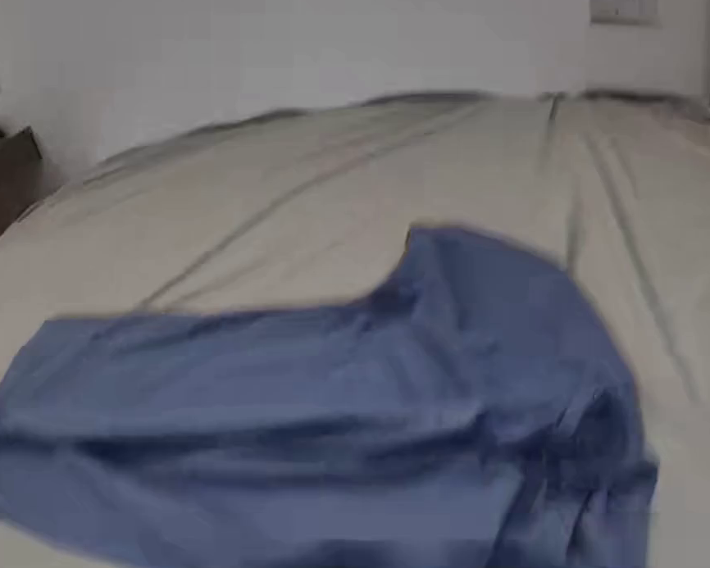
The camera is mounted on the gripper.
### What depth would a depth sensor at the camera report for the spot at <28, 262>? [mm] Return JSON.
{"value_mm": 834}

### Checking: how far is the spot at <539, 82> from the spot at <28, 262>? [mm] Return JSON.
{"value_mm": 1279}

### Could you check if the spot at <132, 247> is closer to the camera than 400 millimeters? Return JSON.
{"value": false}

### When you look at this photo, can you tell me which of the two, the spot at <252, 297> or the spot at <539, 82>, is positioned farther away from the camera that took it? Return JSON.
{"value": "spot at <539, 82>"}

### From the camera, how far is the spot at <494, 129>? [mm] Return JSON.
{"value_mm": 871}

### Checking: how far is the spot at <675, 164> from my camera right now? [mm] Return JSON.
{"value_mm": 622}

